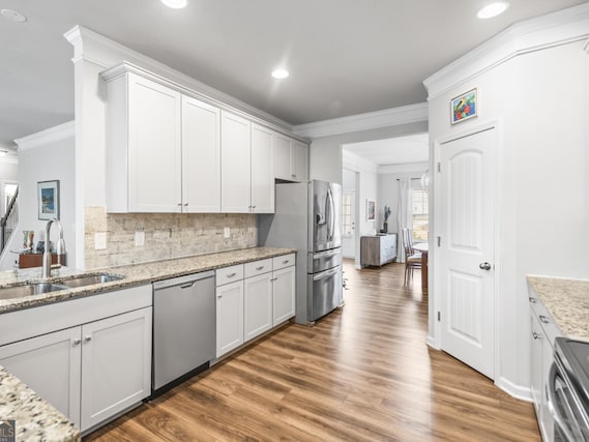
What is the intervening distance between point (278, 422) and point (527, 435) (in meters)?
1.47

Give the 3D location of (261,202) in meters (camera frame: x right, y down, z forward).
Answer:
(-0.40, -0.22, 3.86)

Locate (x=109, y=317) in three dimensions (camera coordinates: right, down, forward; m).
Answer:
(-1.13, 0.58, 1.94)

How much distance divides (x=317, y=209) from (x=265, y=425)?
2.39 m

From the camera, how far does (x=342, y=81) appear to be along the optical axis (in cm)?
334

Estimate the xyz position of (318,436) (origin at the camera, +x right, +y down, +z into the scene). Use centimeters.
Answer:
(14, 128, 196)

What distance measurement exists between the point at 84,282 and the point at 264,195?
7.00 feet

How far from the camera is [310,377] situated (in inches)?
104

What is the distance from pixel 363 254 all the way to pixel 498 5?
6.19 meters

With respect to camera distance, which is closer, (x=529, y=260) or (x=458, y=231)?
(x=529, y=260)

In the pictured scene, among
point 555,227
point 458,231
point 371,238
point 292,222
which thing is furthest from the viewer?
point 371,238

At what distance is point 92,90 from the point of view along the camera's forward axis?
7.91 ft

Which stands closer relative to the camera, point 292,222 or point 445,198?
point 445,198

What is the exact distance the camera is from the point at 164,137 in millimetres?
2620

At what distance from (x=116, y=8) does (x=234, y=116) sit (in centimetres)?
144

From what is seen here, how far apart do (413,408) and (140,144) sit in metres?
2.71

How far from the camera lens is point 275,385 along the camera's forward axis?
2518 millimetres

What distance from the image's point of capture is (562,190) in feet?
7.58

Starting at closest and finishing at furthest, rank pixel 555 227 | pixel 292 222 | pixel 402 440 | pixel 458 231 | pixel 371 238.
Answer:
1. pixel 402 440
2. pixel 555 227
3. pixel 458 231
4. pixel 292 222
5. pixel 371 238

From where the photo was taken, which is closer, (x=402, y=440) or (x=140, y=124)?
(x=402, y=440)

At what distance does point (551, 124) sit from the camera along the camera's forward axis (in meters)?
2.34

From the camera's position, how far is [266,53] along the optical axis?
274cm

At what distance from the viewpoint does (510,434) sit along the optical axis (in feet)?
6.57
